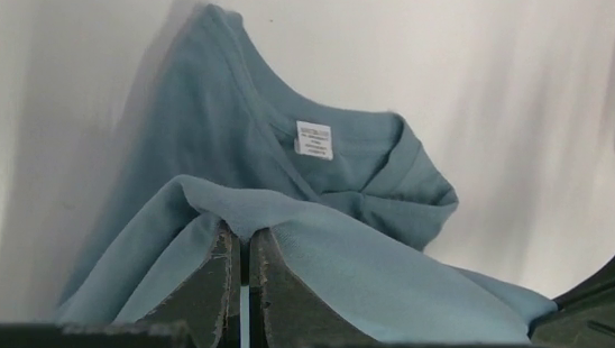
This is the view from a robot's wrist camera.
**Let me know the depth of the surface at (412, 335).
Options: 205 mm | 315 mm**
205 mm

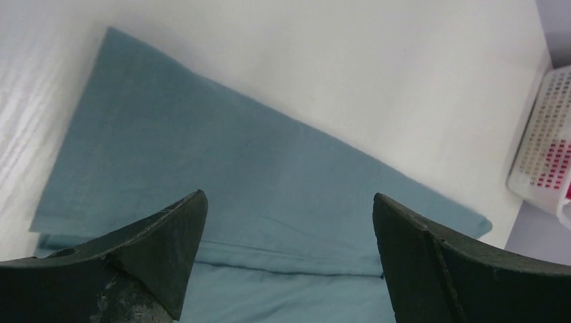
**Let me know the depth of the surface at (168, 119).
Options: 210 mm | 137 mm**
210 mm

